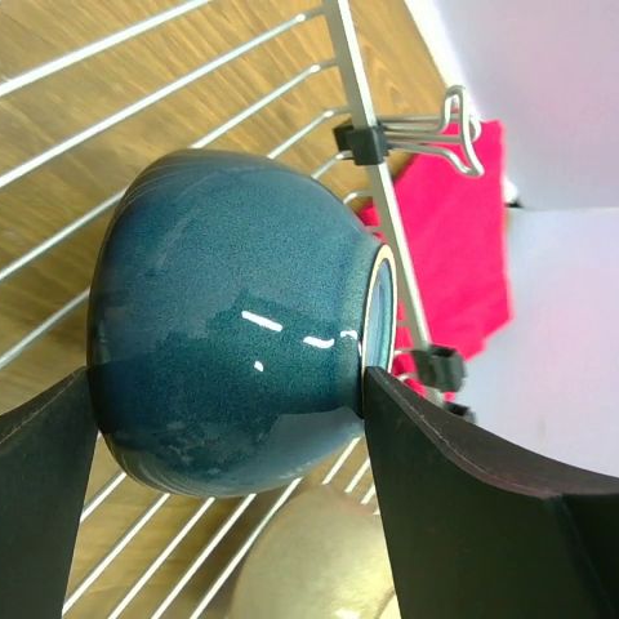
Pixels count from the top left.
- How wide should I open the fingers to get around the dark teal glazed ceramic bowl at (241, 310) in inches?
= 3.7
- In three-dimensional space, how far apart are the dark teal glazed ceramic bowl at (241, 310) and the beige bowl at (319, 564) in inches?
= 7.1
